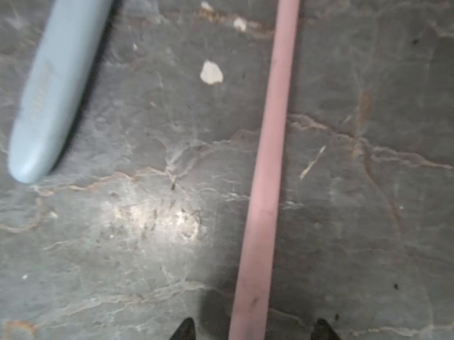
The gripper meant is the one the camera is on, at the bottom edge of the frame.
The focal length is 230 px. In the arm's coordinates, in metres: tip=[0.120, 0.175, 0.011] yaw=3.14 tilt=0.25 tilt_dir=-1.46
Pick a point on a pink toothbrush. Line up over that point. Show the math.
Pink toothbrush: pixel (271, 169)
Going straight down, the gripper lands at: (259, 318)
Error right in the image ≈ 0.004 m
Error up in the image ≈ 0.061 m
Image right, in the arm's axes = (cos(yaw), sin(yaw)) = (cos(3.14), sin(3.14)) = (-1.000, 0.002)
Image up, in the arm's axes = (-sin(yaw), cos(yaw)) = (-0.002, -1.000)
Move = error right × image right + error up × image up = 0.004 × (-1.000, 0.002) + 0.061 × (-0.002, -1.000) = (-0.004, -0.061) m
Target = tip + move = (0.120, 0.175) + (-0.004, -0.061) = (0.116, 0.114) m
Length of the move = √((-0.004)² + (-0.061)²) = 0.061 m
Lined up to begin with (within 0.02 m)? 0.061 ≥ 0.02, so no
